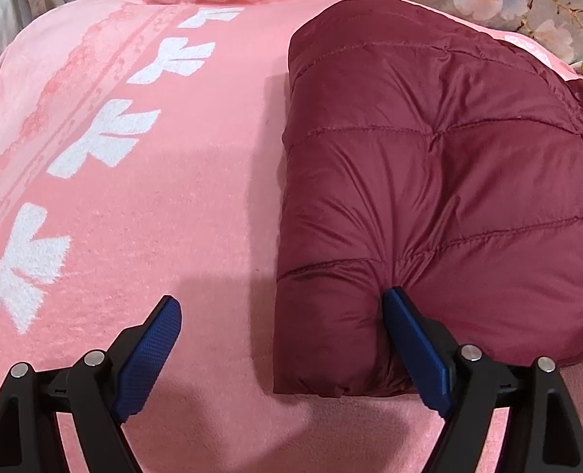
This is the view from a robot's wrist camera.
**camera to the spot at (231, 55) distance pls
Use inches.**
11.8 inches.

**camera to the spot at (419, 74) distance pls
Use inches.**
5.0 inches.

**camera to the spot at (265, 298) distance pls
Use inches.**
5.9 inches.

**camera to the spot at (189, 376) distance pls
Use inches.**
5.0 inches.

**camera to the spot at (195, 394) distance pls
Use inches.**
4.8 inches.

